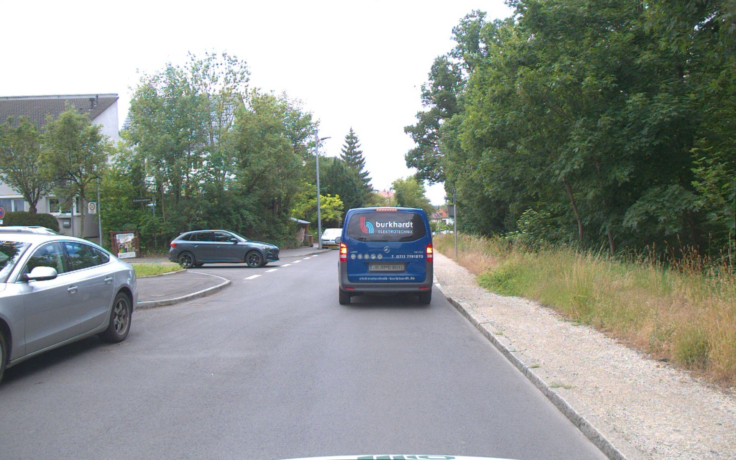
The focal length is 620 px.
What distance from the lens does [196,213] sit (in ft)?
111

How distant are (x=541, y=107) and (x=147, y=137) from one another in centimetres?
2083

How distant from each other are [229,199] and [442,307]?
25.3 meters

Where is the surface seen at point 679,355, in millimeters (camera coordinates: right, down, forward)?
(3142, 1270, 6368)

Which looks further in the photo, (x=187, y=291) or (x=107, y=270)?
(x=187, y=291)

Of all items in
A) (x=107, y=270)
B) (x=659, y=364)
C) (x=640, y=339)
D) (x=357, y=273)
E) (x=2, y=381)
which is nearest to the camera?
(x=2, y=381)

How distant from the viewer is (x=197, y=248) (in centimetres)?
2409

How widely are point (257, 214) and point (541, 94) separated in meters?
25.5

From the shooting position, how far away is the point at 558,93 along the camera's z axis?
19.0 m

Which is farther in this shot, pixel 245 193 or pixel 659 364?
pixel 245 193

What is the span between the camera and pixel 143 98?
32566mm

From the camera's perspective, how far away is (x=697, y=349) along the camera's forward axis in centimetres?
620

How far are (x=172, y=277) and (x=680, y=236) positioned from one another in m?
15.5

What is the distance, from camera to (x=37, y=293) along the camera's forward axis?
6.27m

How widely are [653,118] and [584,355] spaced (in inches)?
450

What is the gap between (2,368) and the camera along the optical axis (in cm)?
569

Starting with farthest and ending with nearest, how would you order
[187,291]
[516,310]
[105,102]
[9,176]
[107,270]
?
[105,102] > [9,176] > [187,291] > [516,310] > [107,270]

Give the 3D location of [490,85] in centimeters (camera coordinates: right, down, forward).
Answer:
(363, -420, 1936)

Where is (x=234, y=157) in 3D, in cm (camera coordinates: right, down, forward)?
(-860, -403, 3815)

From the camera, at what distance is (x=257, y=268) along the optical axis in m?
24.0

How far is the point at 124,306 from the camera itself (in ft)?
27.3

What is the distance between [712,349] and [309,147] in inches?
1486

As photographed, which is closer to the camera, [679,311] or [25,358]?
[25,358]
